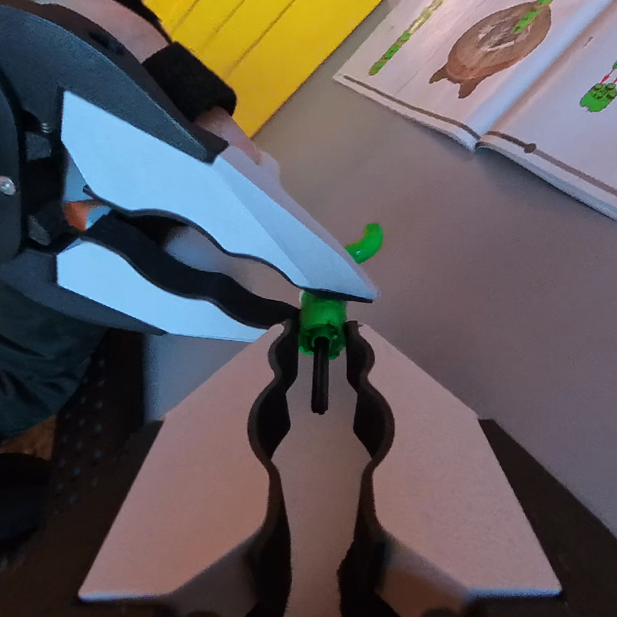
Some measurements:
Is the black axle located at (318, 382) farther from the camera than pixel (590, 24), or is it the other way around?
Farther: pixel (590, 24)
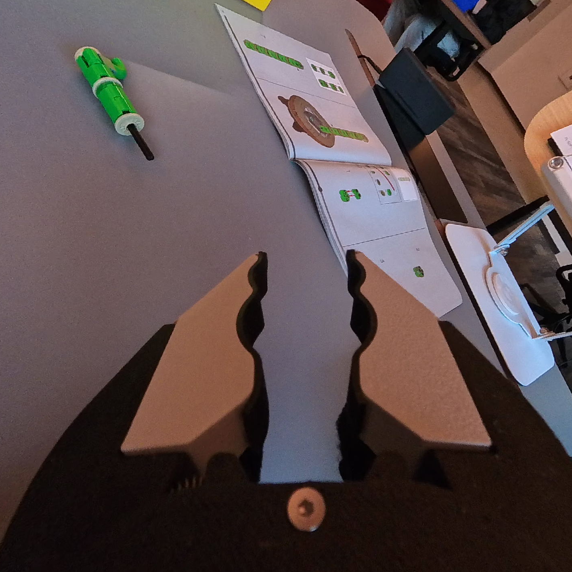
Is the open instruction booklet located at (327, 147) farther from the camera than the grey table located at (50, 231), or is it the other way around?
Farther: the open instruction booklet
